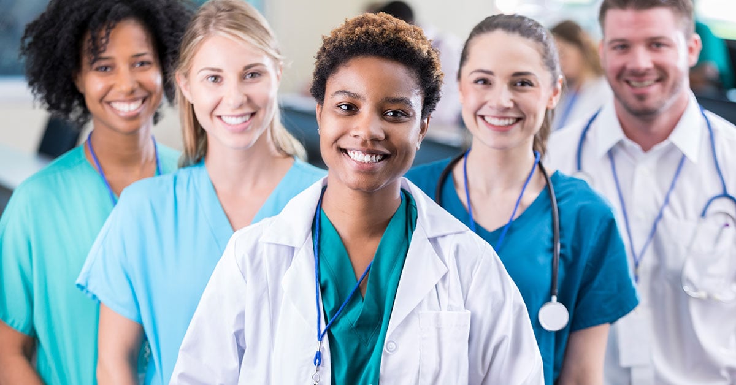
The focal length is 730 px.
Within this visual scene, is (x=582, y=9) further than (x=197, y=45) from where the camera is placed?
Yes

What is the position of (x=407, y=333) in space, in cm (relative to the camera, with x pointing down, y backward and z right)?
(24, -125, 7)

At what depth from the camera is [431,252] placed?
4.26 ft

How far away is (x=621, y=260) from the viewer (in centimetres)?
160

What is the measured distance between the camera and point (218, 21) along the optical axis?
155cm

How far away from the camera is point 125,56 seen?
168 cm

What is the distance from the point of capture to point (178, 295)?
1505 mm

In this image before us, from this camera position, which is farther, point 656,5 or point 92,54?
point 656,5

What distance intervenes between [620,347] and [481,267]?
849 millimetres

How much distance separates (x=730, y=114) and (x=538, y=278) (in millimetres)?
1829

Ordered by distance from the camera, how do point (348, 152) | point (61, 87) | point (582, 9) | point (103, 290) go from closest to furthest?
point (348, 152) → point (103, 290) → point (61, 87) → point (582, 9)

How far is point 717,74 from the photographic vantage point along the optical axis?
486cm

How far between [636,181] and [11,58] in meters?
4.74

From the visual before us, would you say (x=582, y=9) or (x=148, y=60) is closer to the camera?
(x=148, y=60)

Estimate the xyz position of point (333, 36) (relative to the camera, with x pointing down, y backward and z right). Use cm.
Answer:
(-27, -128, -6)

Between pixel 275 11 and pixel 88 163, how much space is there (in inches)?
185

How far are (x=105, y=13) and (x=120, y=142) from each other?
308 mm

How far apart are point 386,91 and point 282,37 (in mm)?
4752

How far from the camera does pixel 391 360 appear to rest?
123 centimetres

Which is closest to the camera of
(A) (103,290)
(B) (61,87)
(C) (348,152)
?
(C) (348,152)

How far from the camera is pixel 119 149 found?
1.79 meters

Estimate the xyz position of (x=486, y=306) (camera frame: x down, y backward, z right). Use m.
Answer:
(0.20, -1.28, 0.21)

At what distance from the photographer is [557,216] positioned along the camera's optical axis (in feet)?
5.12
